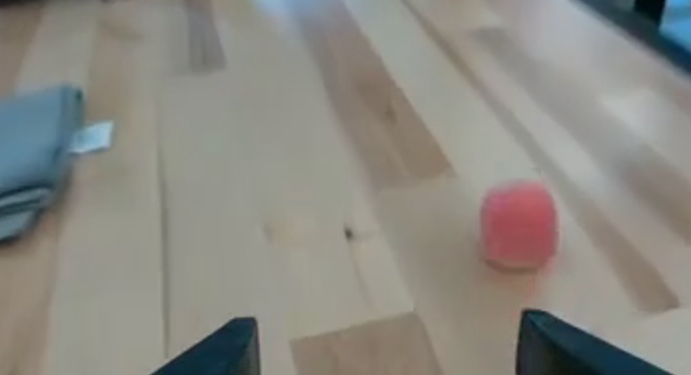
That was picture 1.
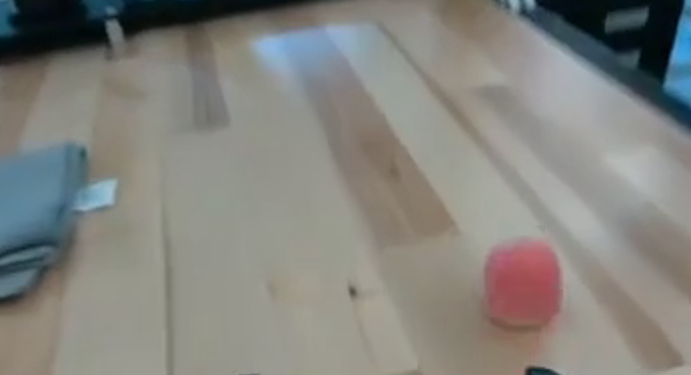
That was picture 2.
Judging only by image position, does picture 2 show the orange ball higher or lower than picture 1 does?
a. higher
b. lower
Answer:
b
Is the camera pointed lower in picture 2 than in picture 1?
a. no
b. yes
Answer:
a
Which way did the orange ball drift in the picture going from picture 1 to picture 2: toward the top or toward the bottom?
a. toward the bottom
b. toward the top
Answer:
a
